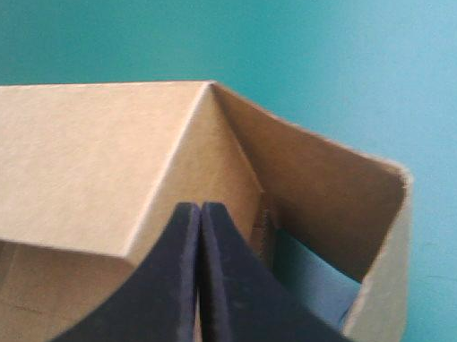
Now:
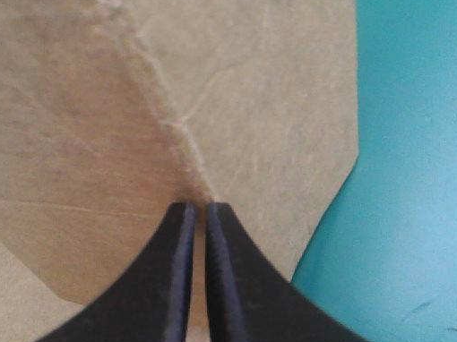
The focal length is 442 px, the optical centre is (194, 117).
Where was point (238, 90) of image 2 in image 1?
hidden
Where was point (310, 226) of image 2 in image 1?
hidden
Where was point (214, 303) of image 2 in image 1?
on the gripper
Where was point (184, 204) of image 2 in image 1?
on the gripper
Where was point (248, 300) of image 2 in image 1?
on the gripper
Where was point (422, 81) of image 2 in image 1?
hidden
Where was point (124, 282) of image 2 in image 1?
on the gripper
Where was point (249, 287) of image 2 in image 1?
on the gripper
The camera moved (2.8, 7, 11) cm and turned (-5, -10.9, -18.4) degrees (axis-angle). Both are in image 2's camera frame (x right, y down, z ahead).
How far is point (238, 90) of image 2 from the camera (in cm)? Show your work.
Same point in image 1: hidden, so can't triangulate
Estimated depth ≈ 12.0 cm
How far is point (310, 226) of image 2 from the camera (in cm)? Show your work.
Same point in image 1: hidden, so can't triangulate
Estimated depth ≈ 21.6 cm
